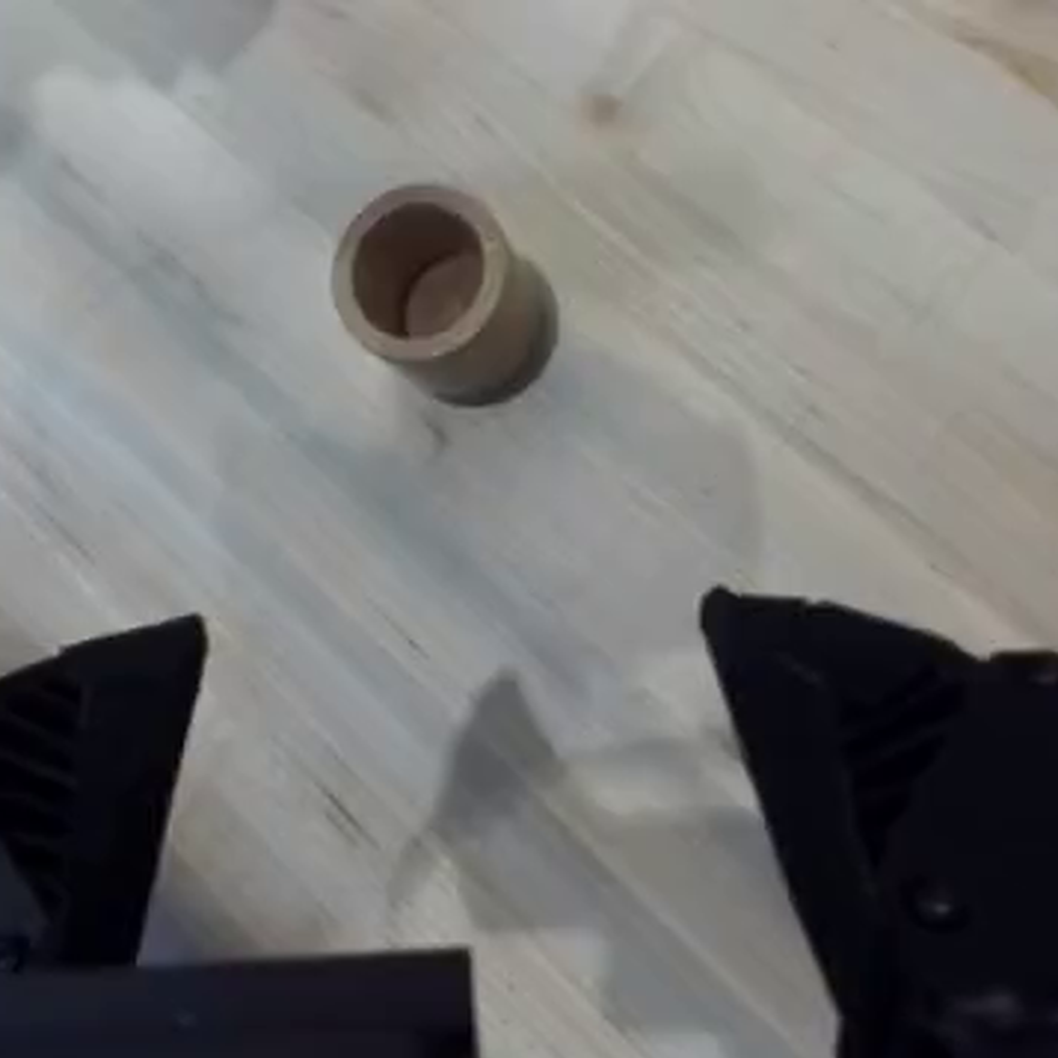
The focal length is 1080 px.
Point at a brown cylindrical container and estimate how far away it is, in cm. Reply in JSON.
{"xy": [469, 315], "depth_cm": 33.6}
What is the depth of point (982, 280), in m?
0.349
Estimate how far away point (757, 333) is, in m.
0.366
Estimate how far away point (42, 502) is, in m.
0.435
